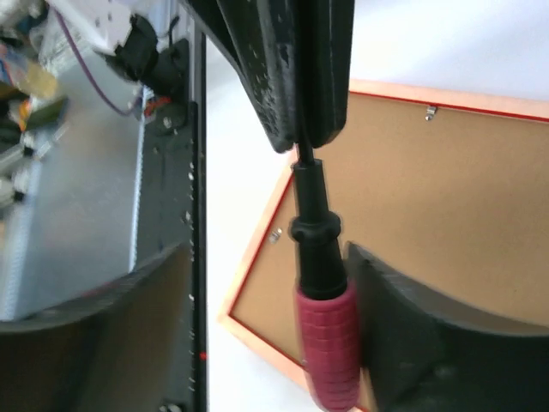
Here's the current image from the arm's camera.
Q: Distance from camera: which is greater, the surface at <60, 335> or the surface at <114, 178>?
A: Between the surface at <60, 335> and the surface at <114, 178>, the one lying at greater depth is the surface at <114, 178>.
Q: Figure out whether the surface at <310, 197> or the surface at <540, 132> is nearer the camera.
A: For the surface at <540, 132> versus the surface at <310, 197>, closer to the camera is the surface at <310, 197>.
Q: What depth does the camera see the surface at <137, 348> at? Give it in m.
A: In this image, the depth of the surface at <137, 348> is roughly 0.095 m.
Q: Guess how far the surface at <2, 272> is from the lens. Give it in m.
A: By my estimate, the surface at <2, 272> is 0.732 m from the camera.
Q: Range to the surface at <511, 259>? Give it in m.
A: Seen from the camera, the surface at <511, 259> lies at a depth of 0.284 m.
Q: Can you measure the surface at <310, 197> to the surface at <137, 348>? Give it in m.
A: Measured in 3D, the distance from the surface at <310, 197> to the surface at <137, 348> is 0.065 m.
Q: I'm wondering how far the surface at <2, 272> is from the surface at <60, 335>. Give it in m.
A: The real-world distance between the surface at <60, 335> and the surface at <2, 272> is approximately 0.883 m.
